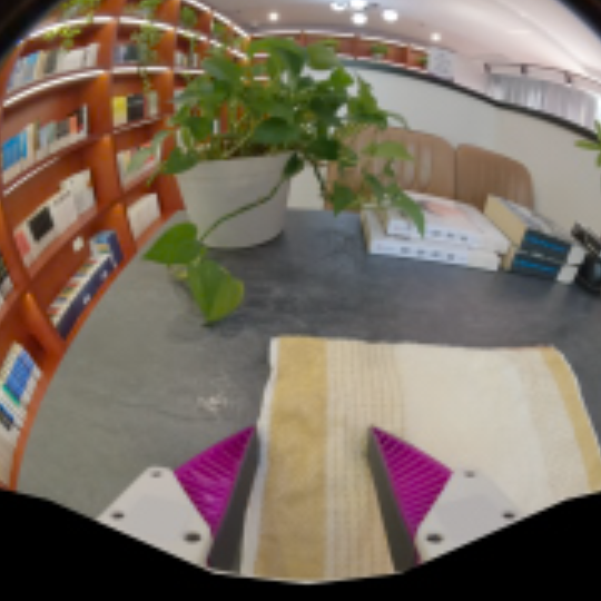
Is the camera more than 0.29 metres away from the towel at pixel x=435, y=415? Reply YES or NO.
NO

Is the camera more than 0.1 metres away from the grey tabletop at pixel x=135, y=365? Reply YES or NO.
YES

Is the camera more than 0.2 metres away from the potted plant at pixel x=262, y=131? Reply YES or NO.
YES

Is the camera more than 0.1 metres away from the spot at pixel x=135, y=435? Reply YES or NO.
YES

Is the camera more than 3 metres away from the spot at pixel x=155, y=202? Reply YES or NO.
NO

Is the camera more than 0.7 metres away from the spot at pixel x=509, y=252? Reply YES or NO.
NO

